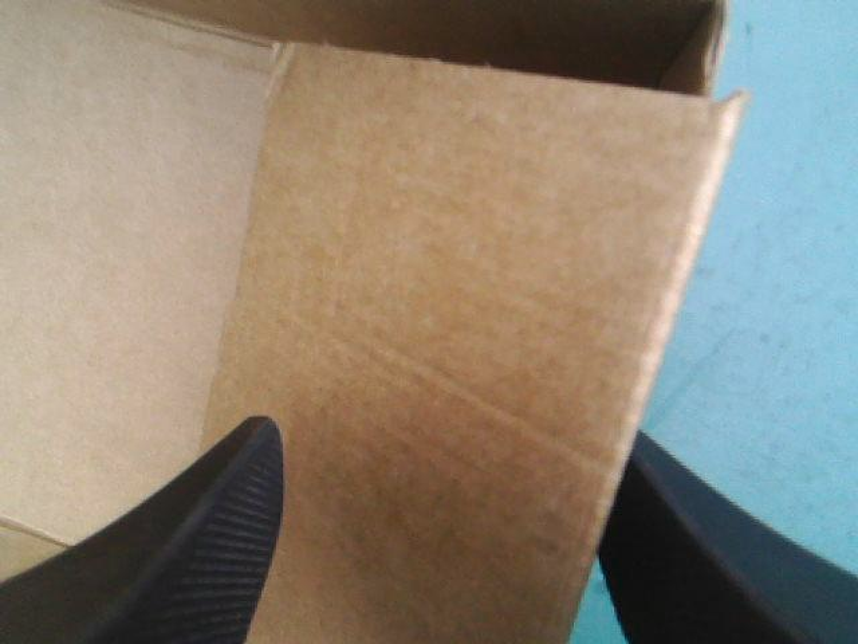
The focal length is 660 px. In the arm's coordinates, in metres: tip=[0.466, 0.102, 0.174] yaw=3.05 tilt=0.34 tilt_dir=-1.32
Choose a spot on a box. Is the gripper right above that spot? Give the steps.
Box: pixel (443, 294)
Spot straight below the gripper: (434, 465)
Error right in the image ≈ 0.001 m
Error up in the image ≈ 0.031 m
Image right, in the arm's axes = (cos(yaw), sin(yaw)) = (cos(3.05), sin(3.05)) = (-0.996, 0.091)
Image up, in the arm's axes = (-sin(yaw), cos(yaw)) = (-0.091, -0.996)
Move = error right · image right + error up · image up = 0.001 · (-0.996, 0.091) + 0.031 · (-0.091, -0.996) = (-0.004, -0.031) m
New position = tip + move = (0.466, 0.102) + (-0.004, -0.031) = (0.462, 0.071) m
Length of the move = √((-0.004)² + (-0.031)²) = 0.031 m
Lined up (within 0.02 m)? 0.031 ≥ 0.02, so no
